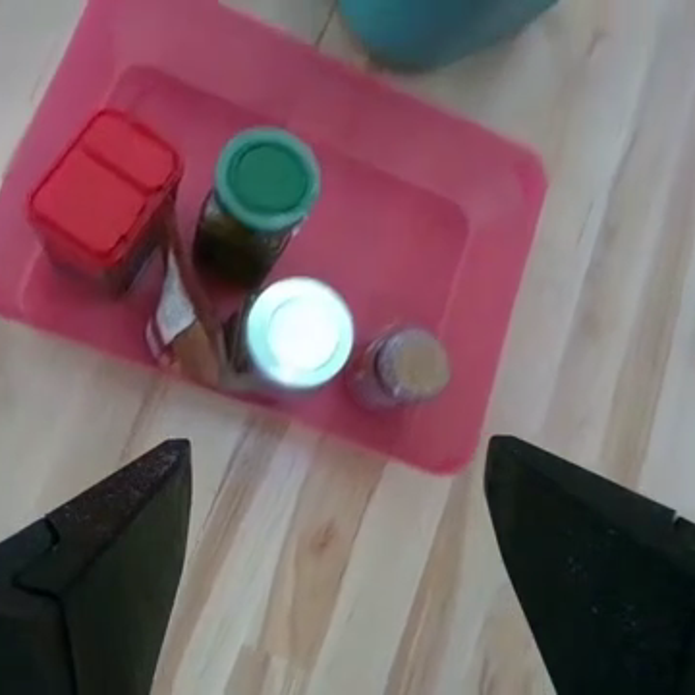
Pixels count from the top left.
### Scanning this image left to right, as in English, would you reach the red-lidded container @ [105, 194] after or before the centre?
before

### If someone viewed this photo upside down, would the white-lidded jar @ [300, 331] look lower than the green-lidded jar @ [263, 194] to them?
no

### A curtain is lowered over the photo from its top edge. Which of the white-lidded jar @ [300, 331] or the green-lidded jar @ [263, 194] gets covered first?
the green-lidded jar

### To drag the red-lidded container @ [105, 194] toward the centre of the photo, which way should it be pulled, right or left?
right

